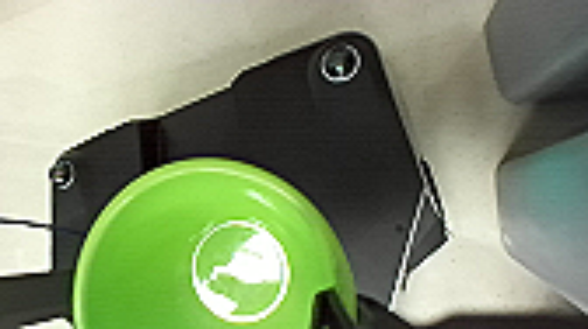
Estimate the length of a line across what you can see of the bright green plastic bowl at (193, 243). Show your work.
Real size ≈ 11.6 cm
Endpoints: (85, 243), (337, 243)
Size in the image = 337 − 85 = 252 px
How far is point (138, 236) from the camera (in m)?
0.155
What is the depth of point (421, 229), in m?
0.369
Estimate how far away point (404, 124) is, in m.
0.398
